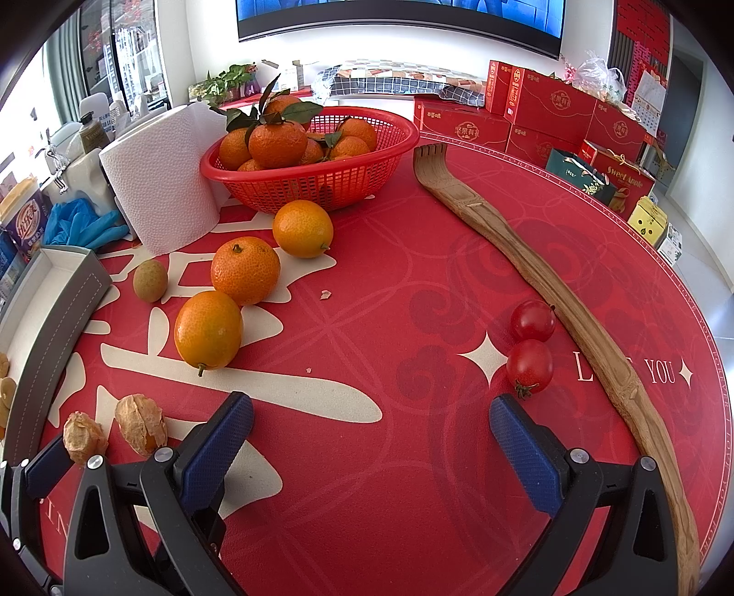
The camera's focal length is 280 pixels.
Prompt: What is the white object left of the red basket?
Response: It is a roll of paper towels.

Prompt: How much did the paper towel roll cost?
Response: Can't tell from the photo.

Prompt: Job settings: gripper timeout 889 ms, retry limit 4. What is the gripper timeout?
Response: The gripper timeout is 889 ms.

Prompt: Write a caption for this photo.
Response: A gripper reaches over a red table set with citrus fruit, small tomatoes and a wooden back scratcher.

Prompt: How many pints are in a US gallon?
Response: There are 8 pints in a US gallon.

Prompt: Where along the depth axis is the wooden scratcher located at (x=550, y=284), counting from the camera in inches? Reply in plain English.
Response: About 5.8 inches.

